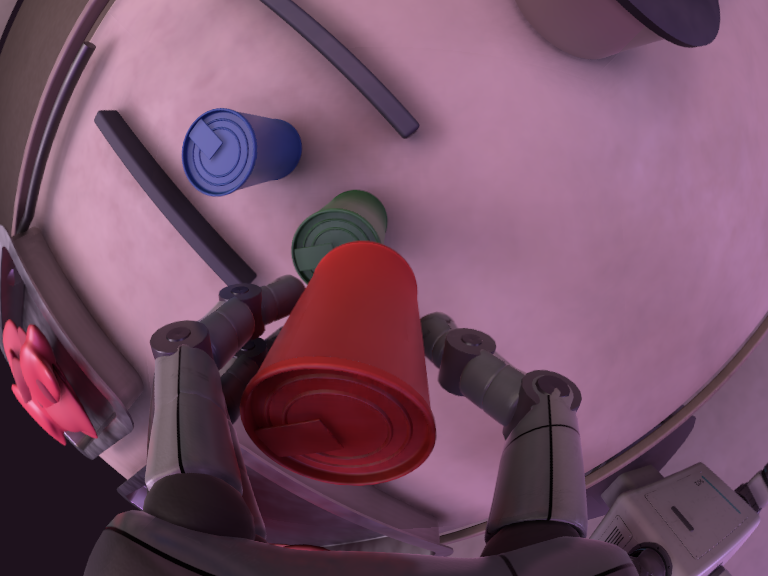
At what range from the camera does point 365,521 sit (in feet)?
1.132

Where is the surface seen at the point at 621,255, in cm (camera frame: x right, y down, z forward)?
(24.6, -3.4, 25.1)

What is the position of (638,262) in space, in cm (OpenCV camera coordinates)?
(27.6, -2.8, 25.2)

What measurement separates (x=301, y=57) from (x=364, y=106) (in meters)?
0.071

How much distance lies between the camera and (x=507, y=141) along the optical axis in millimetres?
218

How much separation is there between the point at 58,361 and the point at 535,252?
34.62 inches

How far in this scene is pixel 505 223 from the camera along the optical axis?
0.248 metres

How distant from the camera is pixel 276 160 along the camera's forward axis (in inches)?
7.28

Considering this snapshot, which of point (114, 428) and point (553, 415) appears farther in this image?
point (114, 428)

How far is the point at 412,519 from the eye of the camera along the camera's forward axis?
16.98 inches

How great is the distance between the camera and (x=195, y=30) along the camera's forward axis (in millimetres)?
175

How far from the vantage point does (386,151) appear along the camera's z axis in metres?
0.228

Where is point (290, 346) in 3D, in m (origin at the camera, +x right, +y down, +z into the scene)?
(-0.023, 0.014, 0.073)

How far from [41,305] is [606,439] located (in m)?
0.893

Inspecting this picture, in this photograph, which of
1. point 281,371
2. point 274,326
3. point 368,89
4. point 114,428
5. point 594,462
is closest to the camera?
point 281,371

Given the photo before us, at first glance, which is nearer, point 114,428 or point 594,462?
point 114,428

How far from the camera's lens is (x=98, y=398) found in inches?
16.07

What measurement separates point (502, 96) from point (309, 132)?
16.0cm

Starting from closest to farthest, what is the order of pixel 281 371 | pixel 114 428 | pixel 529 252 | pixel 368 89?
1. pixel 281 371
2. pixel 368 89
3. pixel 529 252
4. pixel 114 428

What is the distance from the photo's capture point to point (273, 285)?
11.0 centimetres

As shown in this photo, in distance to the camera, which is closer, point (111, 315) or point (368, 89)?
point (368, 89)

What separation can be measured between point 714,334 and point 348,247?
1.924 ft

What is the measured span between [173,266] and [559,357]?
443 mm
